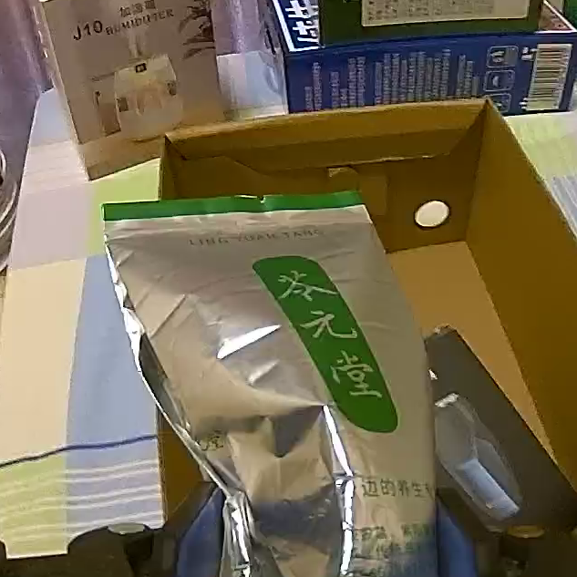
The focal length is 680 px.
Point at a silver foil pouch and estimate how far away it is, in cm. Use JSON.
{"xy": [273, 332], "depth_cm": 15.0}
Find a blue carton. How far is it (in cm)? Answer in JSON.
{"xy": [527, 73], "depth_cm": 58.4}
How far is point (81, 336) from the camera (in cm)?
46.3
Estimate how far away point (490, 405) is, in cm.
34.5
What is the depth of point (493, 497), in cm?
32.1
